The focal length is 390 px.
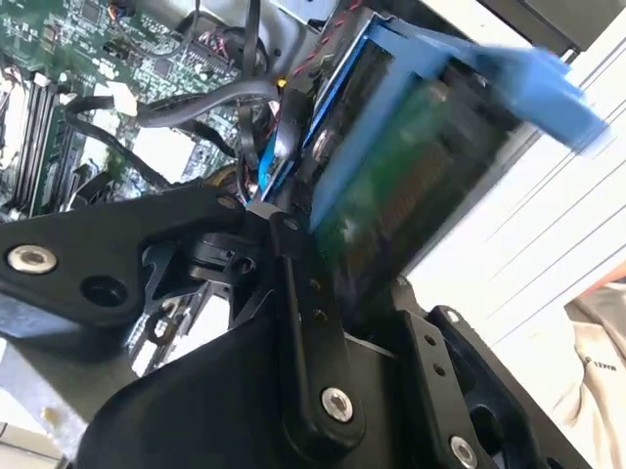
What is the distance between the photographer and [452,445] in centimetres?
6.7

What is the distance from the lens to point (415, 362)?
8.5 cm

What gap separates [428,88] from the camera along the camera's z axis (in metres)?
0.10

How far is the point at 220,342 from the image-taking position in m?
0.07

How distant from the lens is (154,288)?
0.09m

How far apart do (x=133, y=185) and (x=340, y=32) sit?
0.24 metres

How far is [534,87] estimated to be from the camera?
73mm

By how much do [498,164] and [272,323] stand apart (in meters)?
0.06

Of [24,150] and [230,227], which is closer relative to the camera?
[230,227]

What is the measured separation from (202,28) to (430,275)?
1.051 feet

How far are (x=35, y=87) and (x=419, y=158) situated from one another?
33.7 centimetres

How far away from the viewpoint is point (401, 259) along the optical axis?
0.10m

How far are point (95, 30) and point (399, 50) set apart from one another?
27.0 centimetres

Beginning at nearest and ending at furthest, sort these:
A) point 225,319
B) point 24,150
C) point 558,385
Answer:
point 225,319 → point 24,150 → point 558,385

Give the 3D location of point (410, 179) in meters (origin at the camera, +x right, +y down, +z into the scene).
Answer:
(0.025, -0.014, 0.097)

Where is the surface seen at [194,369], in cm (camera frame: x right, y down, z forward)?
(-2.0, 2.3, 6.6)

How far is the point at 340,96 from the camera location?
0.528 feet

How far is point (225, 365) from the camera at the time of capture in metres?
0.07

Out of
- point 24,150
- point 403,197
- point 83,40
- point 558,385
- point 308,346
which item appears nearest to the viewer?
point 308,346

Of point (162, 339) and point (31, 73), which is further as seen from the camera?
point (162, 339)

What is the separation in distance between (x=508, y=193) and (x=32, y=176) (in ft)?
1.43

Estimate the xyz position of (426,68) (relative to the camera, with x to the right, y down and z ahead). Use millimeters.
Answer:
(30, -44, 102)

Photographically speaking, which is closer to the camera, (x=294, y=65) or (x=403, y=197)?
(x=403, y=197)
